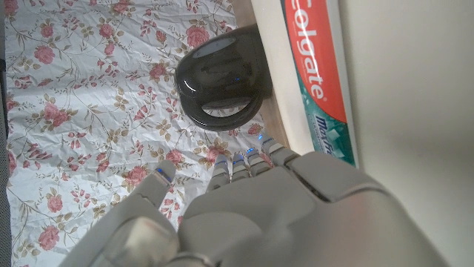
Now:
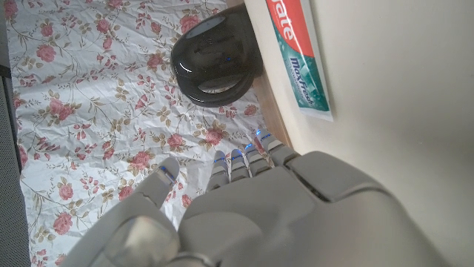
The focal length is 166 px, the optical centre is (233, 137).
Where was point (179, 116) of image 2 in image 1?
[180, 131]
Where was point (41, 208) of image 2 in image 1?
[27, 219]
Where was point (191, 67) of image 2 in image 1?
[196, 86]
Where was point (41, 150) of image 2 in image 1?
[32, 157]
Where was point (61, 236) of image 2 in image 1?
[46, 251]
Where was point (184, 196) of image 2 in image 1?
[179, 217]
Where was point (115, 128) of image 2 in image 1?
[112, 139]
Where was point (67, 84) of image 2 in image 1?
[64, 89]
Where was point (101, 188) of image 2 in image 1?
[93, 202]
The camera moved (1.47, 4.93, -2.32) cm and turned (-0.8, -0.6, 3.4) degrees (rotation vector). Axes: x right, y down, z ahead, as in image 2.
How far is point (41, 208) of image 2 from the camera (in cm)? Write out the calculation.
Same point in image 1: (27, 219)
Lens distortion: small, but non-square pixels can throw off triangulation
Depth ~ 54.9 cm
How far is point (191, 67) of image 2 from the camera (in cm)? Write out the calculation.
Same point in image 1: (196, 86)
Lens distortion: small, but non-square pixels can throw off triangulation
Depth ~ 38.8 cm
